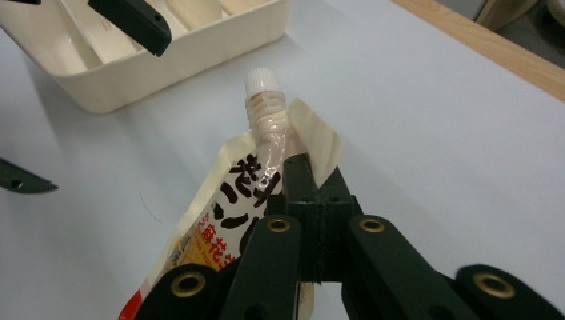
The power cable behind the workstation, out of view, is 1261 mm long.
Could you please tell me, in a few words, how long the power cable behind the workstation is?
1261 mm
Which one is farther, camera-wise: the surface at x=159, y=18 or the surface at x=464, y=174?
The surface at x=464, y=174.
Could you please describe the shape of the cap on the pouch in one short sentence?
The cap is a short cylinder.
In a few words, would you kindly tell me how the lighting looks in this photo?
Rather dim, with soft shadows.
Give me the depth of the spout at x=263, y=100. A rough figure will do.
12 centimetres.
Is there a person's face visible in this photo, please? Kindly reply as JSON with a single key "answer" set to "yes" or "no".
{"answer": "no"}
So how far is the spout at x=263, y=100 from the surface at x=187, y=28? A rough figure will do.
25 centimetres.
